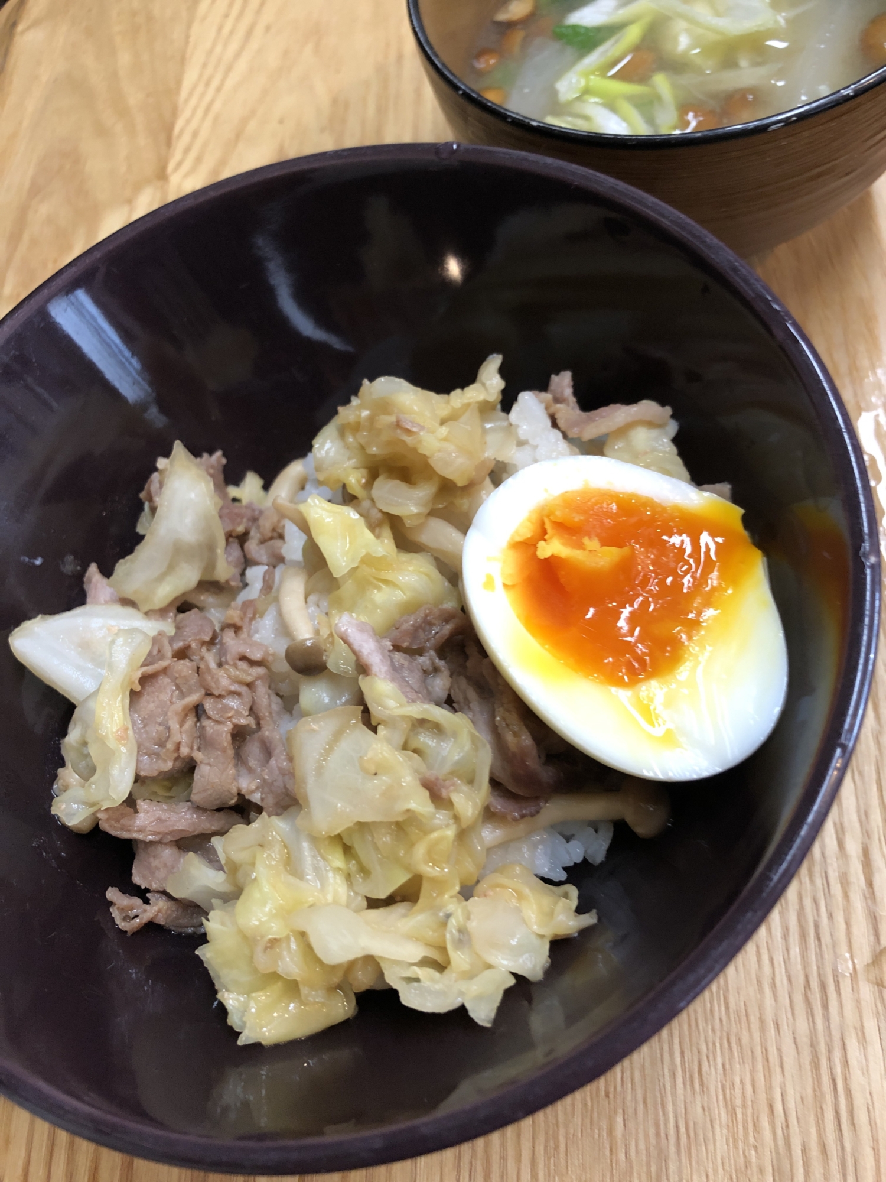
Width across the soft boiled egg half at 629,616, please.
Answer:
Around 0.043 meters across.
